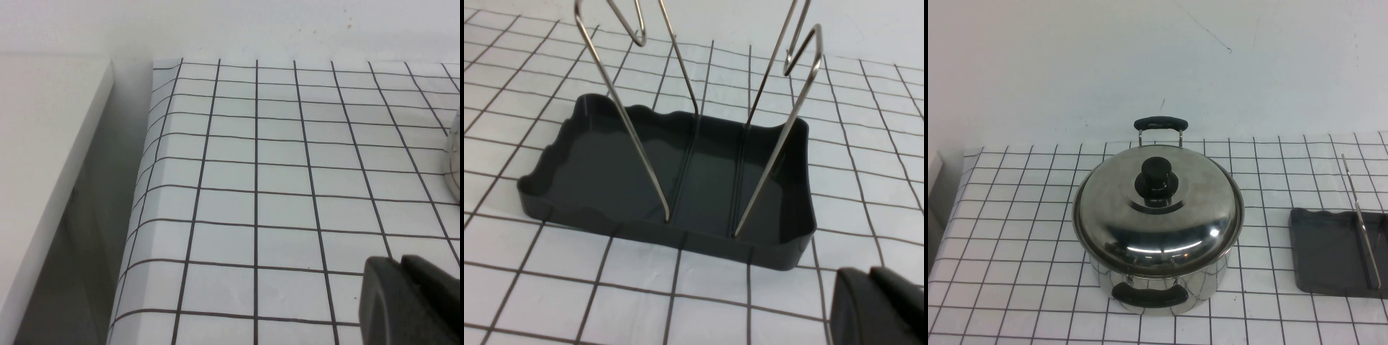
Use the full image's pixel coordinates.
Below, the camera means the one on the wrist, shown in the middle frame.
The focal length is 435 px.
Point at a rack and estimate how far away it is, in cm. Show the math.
Location: (607, 173)
Edge pixels: (562, 126), (807, 135)
Size in pixels = √((807 - 562)² + (135 - 126)²) = 245 px
Actual size ≈ 23.0 cm
Distance from the camera = focal length · actual size / size in pixels = 435 · 23.0 / 245 = 40.8 cm
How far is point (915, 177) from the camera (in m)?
0.44
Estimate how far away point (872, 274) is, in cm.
11.0
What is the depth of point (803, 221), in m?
0.36
